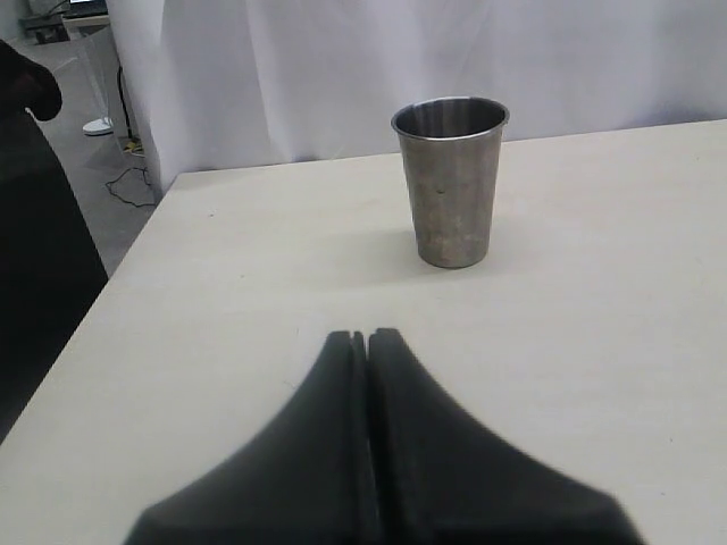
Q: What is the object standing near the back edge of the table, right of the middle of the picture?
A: It is a shiny metal cup.
Q: how far away is the cup seen at (451, 183) from the camera in this shot
Use inches.
A: 16.6 inches
Q: Estimate how far from the lens the surface at (130, 150) is. Use inches.
A: 120.9 inches
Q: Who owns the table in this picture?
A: I can't tell from the photo who owns the table.
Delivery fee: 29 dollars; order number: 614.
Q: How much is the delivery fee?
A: The delivery fee is 29 dollars.
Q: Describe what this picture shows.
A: A metal cup stands on a pale tabletop in front of a whitish sheet or panel, with dark gripper fingers reaching in from the bottom and some cables on the floor at the upper left.
